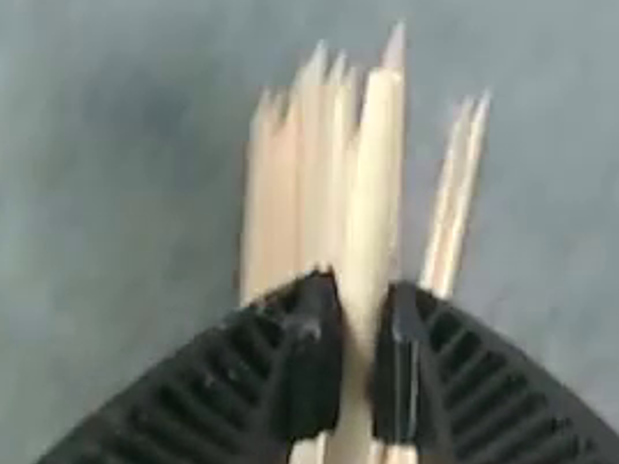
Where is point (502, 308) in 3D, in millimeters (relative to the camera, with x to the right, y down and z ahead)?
(88, 35, 480)

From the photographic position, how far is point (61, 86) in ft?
1.719

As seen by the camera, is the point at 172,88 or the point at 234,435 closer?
the point at 234,435

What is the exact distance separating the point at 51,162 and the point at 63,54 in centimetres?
6.9

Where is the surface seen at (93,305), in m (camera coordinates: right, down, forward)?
(-0.090, 0.030, 0.456)

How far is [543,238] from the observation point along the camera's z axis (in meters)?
0.505

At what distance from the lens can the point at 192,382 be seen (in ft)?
0.363

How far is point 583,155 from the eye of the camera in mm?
536

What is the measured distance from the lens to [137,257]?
0.474 meters

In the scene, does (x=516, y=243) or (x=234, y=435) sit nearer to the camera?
(x=234, y=435)

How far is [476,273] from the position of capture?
0.490 meters

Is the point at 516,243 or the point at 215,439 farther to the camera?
the point at 516,243

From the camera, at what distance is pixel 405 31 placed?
572 mm

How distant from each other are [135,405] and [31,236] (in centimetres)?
38.1

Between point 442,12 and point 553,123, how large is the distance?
0.094m

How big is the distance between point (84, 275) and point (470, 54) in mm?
240

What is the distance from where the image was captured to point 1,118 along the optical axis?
50.6 centimetres

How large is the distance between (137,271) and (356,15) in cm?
20.0

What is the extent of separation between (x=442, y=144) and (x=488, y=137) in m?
0.026

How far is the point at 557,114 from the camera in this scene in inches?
21.66

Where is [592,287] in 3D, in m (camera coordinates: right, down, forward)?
(0.134, 0.027, 0.493)
